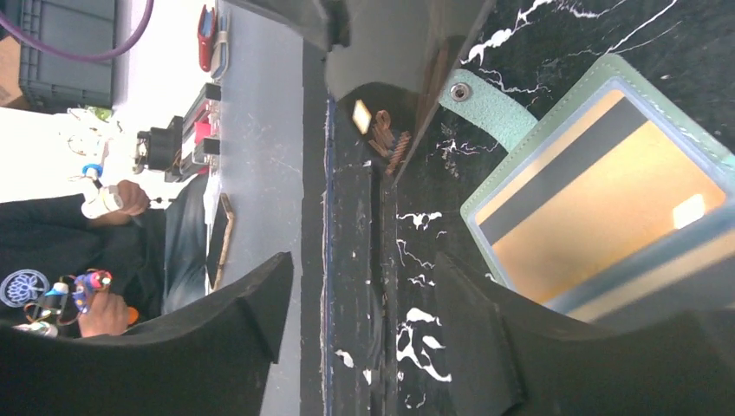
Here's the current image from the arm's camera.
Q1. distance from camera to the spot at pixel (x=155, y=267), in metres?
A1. 1.056 metres, roughly.

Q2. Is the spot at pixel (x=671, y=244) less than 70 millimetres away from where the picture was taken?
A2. No.

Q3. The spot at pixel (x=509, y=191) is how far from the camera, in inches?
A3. It's roughly 7.1 inches from the lens.

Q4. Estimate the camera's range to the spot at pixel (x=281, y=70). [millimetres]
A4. Roughly 469 millimetres from the viewpoint.

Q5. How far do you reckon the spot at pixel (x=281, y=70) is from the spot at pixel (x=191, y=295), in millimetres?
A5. It's about 701 millimetres.

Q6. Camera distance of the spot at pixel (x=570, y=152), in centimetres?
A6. It's about 15.5 centimetres away.

